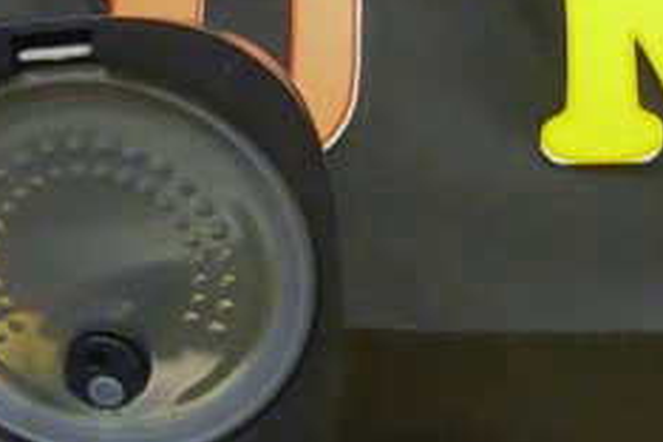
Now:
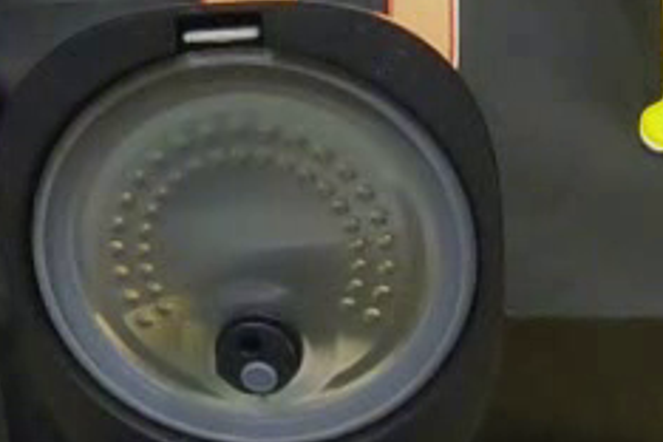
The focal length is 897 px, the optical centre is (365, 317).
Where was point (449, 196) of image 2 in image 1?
[286, 212]
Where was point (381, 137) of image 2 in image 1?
[217, 152]
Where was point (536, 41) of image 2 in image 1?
[439, 53]
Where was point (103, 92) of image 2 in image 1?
out of view
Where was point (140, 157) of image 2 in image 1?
out of view
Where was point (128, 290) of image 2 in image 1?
out of view
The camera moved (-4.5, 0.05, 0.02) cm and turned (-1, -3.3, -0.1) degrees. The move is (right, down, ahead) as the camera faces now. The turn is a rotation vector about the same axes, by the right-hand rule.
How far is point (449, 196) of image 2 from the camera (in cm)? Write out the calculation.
In image 1: (286, 212)
Lens distortion: too large to triangulate
Estimated depth ≈ 35.4 cm
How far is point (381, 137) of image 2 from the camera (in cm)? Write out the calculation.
In image 1: (217, 152)
Lens distortion: too large to triangulate
Estimated depth ≈ 34.6 cm
